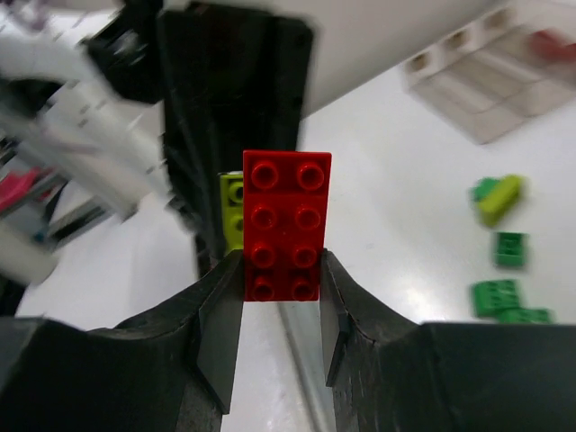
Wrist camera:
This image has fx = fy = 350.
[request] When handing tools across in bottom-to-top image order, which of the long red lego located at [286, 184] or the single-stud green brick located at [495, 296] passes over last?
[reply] the long red lego
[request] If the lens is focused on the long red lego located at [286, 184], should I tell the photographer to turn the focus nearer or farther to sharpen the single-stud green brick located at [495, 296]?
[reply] farther
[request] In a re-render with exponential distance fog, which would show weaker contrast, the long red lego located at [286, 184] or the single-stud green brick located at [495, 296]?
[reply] the single-stud green brick
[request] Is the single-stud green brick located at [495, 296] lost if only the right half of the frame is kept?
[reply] no
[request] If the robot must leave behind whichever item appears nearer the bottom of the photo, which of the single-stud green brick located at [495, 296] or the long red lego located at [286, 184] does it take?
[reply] the long red lego
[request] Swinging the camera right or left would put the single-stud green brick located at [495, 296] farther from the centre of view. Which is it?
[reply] left
